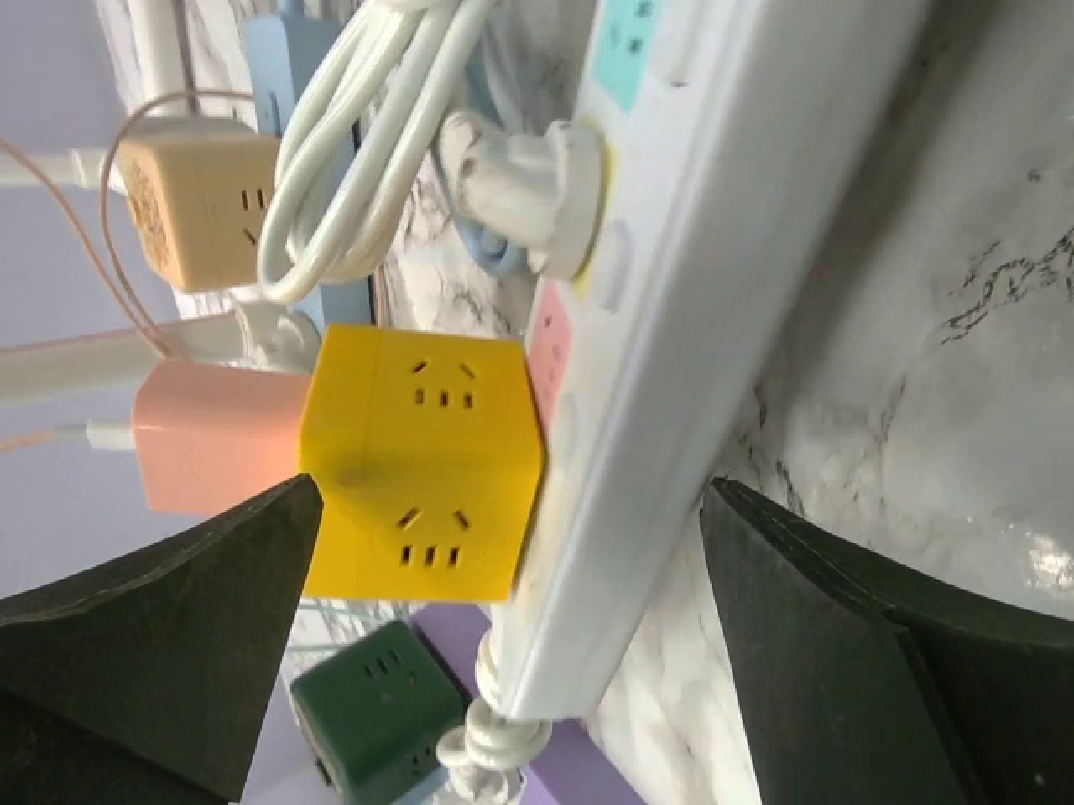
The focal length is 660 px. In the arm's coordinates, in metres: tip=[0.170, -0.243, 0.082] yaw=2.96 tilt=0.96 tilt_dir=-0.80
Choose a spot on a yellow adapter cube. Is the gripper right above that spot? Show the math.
Yellow adapter cube: pixel (420, 448)
Going straight down, the gripper lands at: (540, 482)
Gap right in the picture ~ -0.020 m
Gap up in the picture ~ 0.008 m
Picture right, in the arm's axes = (cos(yaw), sin(yaw)) = (cos(2.96), sin(2.96)) = (-0.984, 0.181)
Picture up, in the arm's axes = (-sin(yaw), cos(yaw)) = (-0.181, -0.984)
Move = gap right * picture right + gap up * picture up = -0.020 * (-0.984, 0.181) + 0.008 * (-0.181, -0.984) = (0.018, -0.011) m
Target = tip + move = (0.170, -0.243) + (0.018, -0.011) = (0.188, -0.254) m
Distance to move = sqrt(0.018**2 + (-0.011)**2) = 0.021 m
Lined up (within 0.02 m)? 0.021 >= 0.02, so no
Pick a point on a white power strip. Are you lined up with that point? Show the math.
White power strip: pixel (735, 109)
Going straight down, the gripper lands at: (540, 482)
Gap right in the picture ~ 0.046 m
Gap up in the picture ~ 0.078 m
Picture right, in the arm's axes = (cos(yaw), sin(yaw)) = (cos(2.96), sin(2.96)) = (-0.984, 0.181)
Picture up, in the arm's axes = (-sin(yaw), cos(yaw)) = (-0.181, -0.984)
Move = gap right * picture right + gap up * picture up = 0.046 * (-0.984, 0.181) + 0.078 * (-0.181, -0.984) = (-0.059, -0.068) m
Target = tip + move = (0.170, -0.243) + (-0.059, -0.068) = (0.111, -0.311) m
Distance to move = sqrt((-0.059)**2 + (-0.068)**2) = 0.090 m
Lined up (within 0.02 m)? 0.090 >= 0.02, so no
